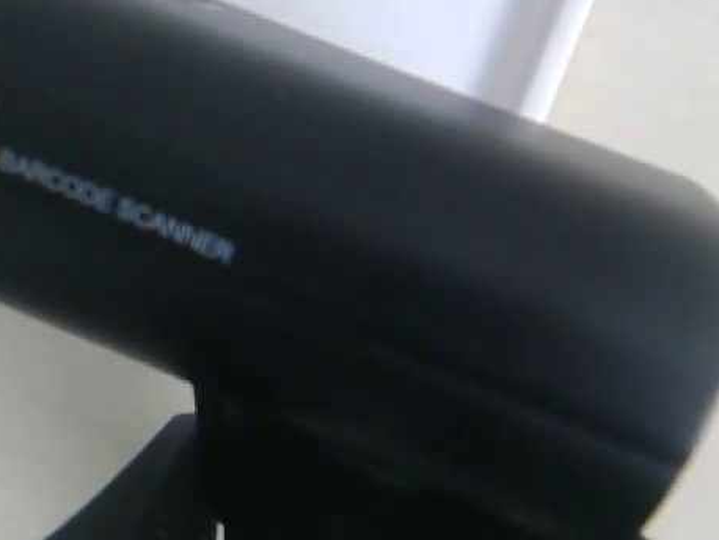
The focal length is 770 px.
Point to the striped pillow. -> I can't see the striped pillow here.
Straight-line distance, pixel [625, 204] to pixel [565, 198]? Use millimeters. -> Approximately 7 mm.
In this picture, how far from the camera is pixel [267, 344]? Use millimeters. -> I'd say 76 mm.
